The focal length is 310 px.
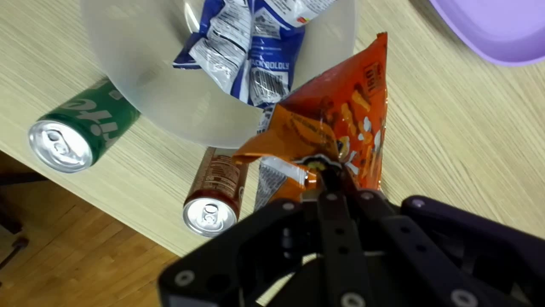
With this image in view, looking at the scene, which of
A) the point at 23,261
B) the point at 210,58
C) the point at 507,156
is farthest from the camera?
the point at 23,261

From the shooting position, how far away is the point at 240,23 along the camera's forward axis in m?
0.258

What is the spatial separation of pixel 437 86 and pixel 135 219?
435 mm

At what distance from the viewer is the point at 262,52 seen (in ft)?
0.874

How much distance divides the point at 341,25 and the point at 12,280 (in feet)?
7.662

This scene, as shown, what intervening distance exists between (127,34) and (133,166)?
18.2 centimetres

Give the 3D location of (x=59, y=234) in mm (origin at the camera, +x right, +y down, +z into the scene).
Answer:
(-1080, 422, 1557)

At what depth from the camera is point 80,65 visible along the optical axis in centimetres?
33.7

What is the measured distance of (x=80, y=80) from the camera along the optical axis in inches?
13.61

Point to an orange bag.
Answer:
(362, 121)

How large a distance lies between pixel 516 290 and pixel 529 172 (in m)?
0.382

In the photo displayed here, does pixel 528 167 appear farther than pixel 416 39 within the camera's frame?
Yes

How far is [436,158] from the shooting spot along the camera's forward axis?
38.1cm

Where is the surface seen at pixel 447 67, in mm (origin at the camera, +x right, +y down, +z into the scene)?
(178, -85, 321)

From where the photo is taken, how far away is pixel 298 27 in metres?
0.265

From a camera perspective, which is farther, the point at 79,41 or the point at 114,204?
the point at 114,204

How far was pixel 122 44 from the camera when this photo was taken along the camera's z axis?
0.281 meters

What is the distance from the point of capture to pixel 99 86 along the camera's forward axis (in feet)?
1.044
